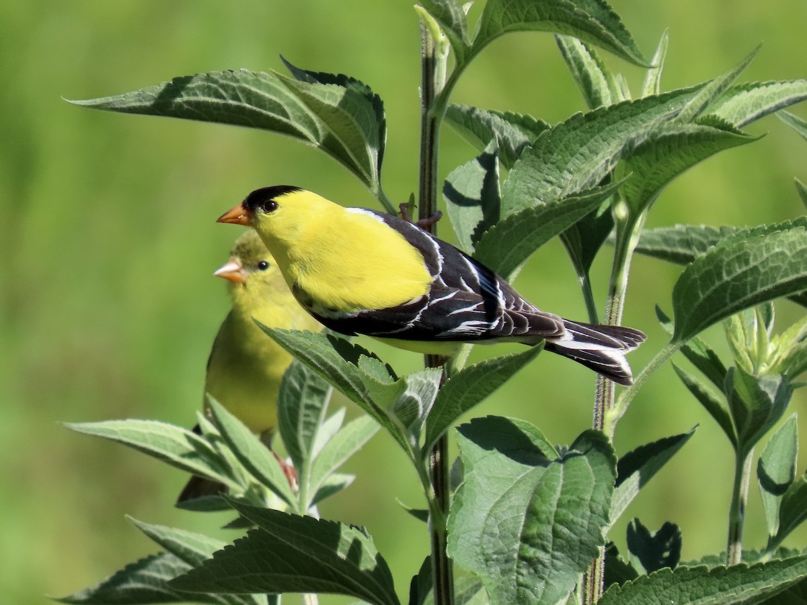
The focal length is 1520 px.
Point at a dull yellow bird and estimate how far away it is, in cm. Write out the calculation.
Location: (249, 344)
Edges: (220, 489), (259, 238)
Size in the image = √((259 - 220)² + (489 - 238)²) = 254 px
True size ≈ 8.2 cm
Distance from the camera = focal length × true size / size in the image = 1520 × 8.2 / 254 = 49.1 cm
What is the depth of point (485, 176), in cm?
27.1
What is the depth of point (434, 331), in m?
0.31
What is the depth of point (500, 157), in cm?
27.2
